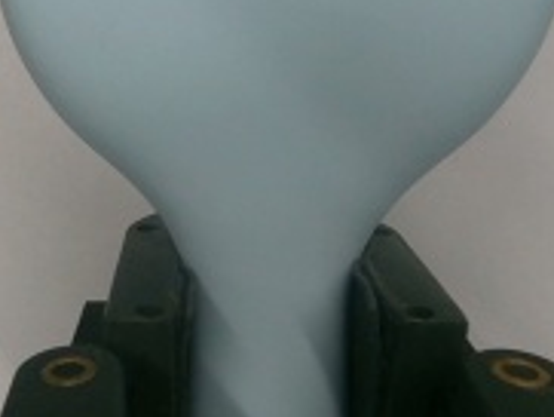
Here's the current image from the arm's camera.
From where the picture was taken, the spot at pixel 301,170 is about 3.2 inches away.
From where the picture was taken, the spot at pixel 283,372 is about 3.4 inches away.
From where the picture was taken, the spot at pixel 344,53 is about 2.9 inches away.
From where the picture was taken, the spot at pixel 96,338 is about 3.3 inches away.
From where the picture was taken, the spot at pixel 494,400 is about 2.8 inches away.
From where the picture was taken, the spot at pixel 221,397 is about 3.4 inches away.
